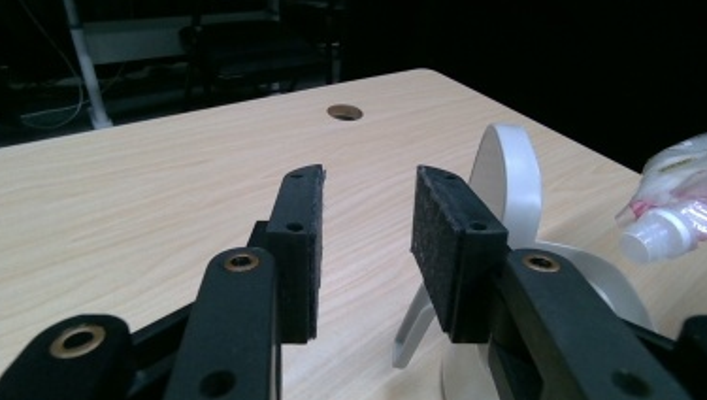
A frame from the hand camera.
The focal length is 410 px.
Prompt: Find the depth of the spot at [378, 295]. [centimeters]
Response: 31.9 centimeters

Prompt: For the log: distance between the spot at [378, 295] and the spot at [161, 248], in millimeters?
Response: 179 millimeters

